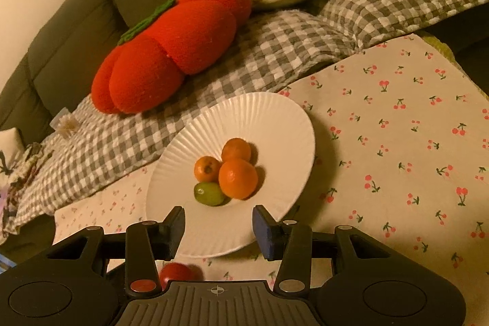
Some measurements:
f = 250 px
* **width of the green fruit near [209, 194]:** 3.3 centimetres
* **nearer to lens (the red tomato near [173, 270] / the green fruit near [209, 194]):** the red tomato
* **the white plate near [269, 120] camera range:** 29.0 centimetres
